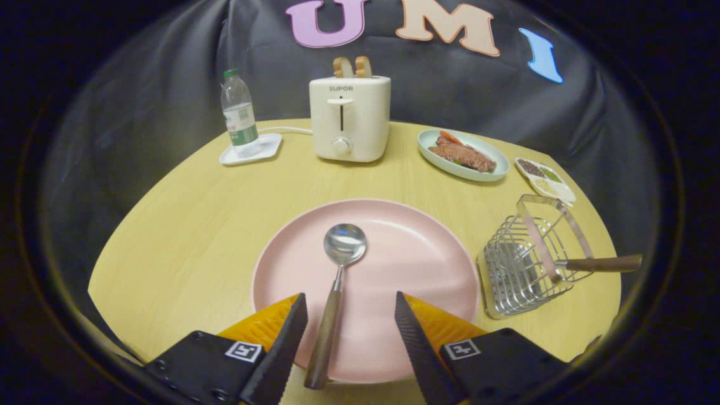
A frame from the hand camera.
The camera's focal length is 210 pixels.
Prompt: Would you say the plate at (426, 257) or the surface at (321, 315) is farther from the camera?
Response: plate at (426, 257)

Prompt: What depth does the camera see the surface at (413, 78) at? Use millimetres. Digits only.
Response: 504

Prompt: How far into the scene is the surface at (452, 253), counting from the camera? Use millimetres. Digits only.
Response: 203

